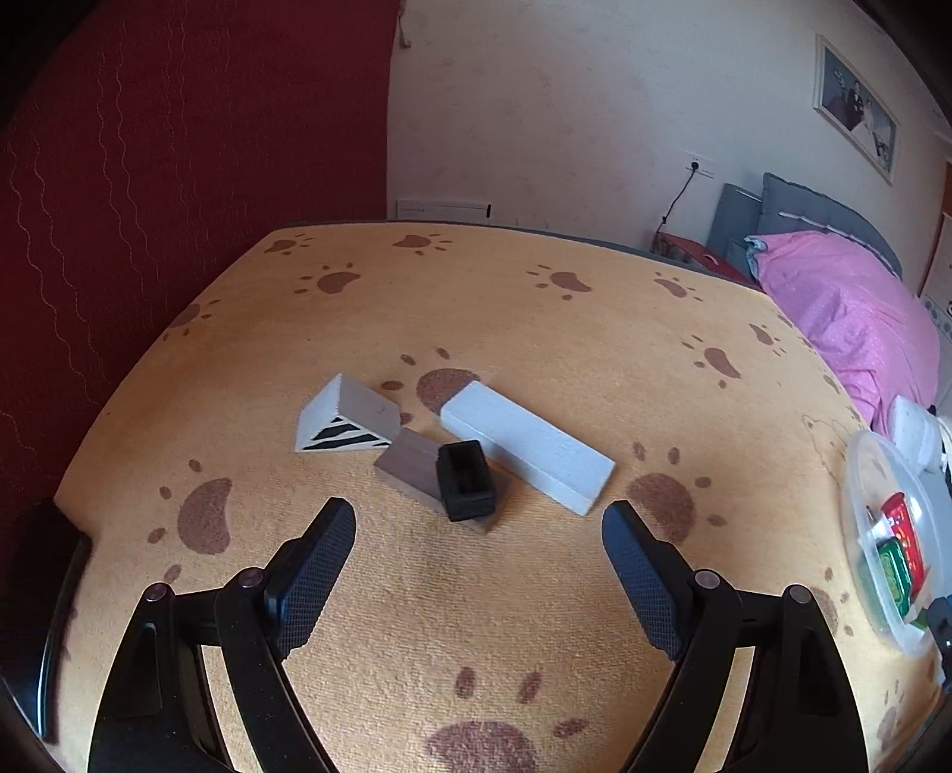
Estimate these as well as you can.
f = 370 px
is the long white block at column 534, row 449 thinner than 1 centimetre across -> No.
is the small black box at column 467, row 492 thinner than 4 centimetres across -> Yes.
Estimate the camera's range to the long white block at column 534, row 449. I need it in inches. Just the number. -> 6.9
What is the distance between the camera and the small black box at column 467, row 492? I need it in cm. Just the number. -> 13.4
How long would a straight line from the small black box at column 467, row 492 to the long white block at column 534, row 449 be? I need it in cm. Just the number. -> 5.3
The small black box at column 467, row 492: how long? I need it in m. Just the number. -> 0.031
